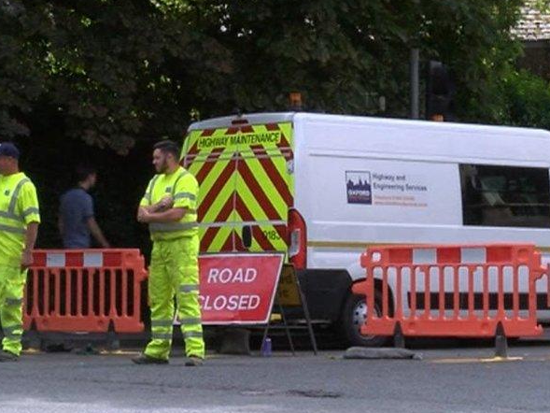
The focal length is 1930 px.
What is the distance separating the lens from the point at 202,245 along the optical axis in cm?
1924

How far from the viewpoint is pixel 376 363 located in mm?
16016

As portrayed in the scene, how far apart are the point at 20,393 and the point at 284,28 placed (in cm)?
1045

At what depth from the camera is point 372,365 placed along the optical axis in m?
15.6

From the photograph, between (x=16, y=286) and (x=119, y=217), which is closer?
(x=16, y=286)

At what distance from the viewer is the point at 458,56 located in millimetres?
25005

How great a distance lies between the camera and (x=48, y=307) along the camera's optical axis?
738 inches

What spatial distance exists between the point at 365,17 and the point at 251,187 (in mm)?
5028

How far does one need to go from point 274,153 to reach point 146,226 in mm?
5400

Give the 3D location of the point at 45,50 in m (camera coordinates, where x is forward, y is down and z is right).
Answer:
(21.77, -1.76, -2.60)

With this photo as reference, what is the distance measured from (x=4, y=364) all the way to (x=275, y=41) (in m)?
7.81

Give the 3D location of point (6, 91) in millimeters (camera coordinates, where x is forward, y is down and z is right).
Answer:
(20940, -1256, -2928)

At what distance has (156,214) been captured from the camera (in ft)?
51.4

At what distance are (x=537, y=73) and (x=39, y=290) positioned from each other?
28.0m

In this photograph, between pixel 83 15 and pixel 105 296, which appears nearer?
pixel 105 296

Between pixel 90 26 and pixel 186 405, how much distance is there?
1060cm

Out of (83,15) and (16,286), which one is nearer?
(16,286)

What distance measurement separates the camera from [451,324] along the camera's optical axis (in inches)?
700

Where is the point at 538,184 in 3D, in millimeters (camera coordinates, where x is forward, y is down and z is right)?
(20641, -234, 2809)

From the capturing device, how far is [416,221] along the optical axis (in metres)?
19.4

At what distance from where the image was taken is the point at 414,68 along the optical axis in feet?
73.8
